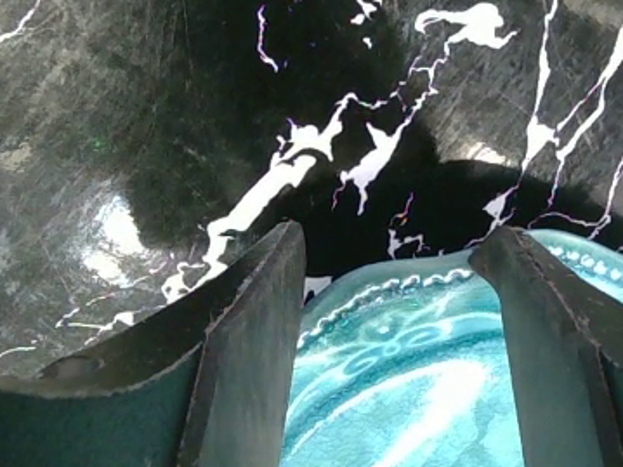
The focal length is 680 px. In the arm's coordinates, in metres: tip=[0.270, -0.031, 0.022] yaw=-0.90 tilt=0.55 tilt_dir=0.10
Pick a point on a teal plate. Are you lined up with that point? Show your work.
Teal plate: at (401, 464)
Going straight down, the gripper lands at: (383, 211)
Gap right in the image ≈ 0.001 m
Gap up in the image ≈ -0.072 m
Image right, in the arm's axes = (cos(yaw), sin(yaw)) = (cos(-0.90), sin(-0.90)) = (0.622, -0.783)
Image up, in the arm's axes = (-sin(yaw), cos(yaw)) = (0.783, 0.622)
Move = gap right × image right + gap up × image up = 0.001 × (0.622, -0.783) + (-0.072) × (0.783, 0.622) = (-0.056, -0.046) m
New position = tip + move = (0.270, -0.031) + (-0.056, -0.046) = (0.214, -0.077) m
Length of the move = √((-0.056)² + (-0.046)²) = 0.072 m
Lined up (within 0.02 m)? 0.072 ≥ 0.02, so no
